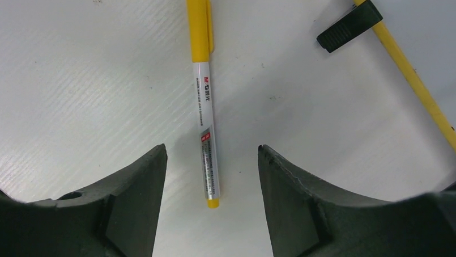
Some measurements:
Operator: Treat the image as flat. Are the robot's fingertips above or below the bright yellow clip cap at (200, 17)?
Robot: below
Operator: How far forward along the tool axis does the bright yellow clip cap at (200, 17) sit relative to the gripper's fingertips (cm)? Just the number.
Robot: 5.9
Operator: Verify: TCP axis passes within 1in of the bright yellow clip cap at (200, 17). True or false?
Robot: false
